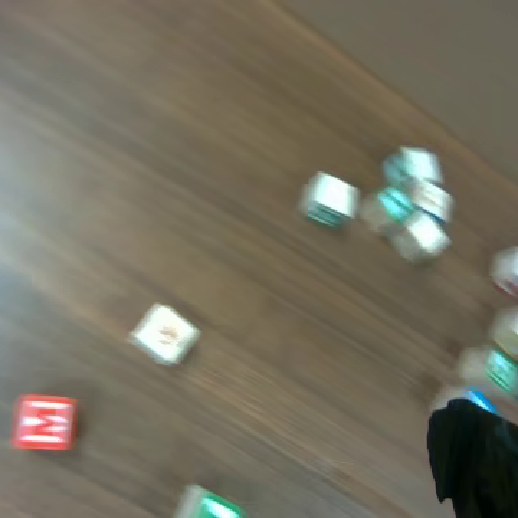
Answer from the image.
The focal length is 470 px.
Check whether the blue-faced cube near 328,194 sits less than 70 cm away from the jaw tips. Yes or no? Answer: Yes
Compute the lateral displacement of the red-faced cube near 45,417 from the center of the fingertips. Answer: Left by 10.4 cm
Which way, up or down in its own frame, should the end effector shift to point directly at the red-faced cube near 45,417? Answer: Down
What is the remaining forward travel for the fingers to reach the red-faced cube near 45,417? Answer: About 14.0 cm
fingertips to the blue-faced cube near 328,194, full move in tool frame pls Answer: Right by 9.4 cm; down by 5.3 cm; forward by 31.1 cm
